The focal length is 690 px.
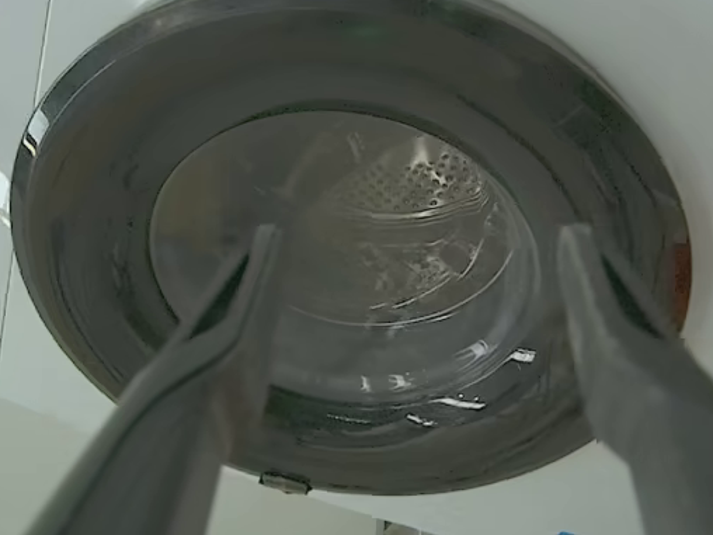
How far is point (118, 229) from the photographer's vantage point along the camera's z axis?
0.52m

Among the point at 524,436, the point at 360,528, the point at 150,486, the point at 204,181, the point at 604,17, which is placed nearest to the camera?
the point at 150,486

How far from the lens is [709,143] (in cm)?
43.4

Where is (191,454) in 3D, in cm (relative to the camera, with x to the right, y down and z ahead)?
(-1.9, 2.1, 8.2)

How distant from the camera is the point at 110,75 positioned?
1.343ft

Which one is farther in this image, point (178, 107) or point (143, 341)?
point (143, 341)

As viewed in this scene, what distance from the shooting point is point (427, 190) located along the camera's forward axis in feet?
1.78

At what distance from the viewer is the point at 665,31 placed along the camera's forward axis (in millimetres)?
390

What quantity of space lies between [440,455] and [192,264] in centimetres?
27.8

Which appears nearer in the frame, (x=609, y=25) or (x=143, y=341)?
(x=609, y=25)

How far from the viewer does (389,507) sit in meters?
0.74

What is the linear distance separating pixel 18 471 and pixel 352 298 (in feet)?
2.92

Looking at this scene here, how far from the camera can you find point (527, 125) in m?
0.41

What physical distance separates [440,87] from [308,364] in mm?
338

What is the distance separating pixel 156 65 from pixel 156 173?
0.10 m

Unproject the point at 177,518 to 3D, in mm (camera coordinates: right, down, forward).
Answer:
(-19, 27, 77)

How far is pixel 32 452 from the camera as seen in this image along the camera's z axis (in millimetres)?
1274

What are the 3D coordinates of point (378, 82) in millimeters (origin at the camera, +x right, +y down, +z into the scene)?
(12, -111, 409)

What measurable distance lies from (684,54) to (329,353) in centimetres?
40.6

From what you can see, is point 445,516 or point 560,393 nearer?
point 560,393

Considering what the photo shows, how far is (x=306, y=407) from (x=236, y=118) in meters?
0.31

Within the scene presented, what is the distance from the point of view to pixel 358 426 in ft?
2.15

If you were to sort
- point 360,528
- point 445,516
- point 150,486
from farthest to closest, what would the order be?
point 360,528
point 445,516
point 150,486
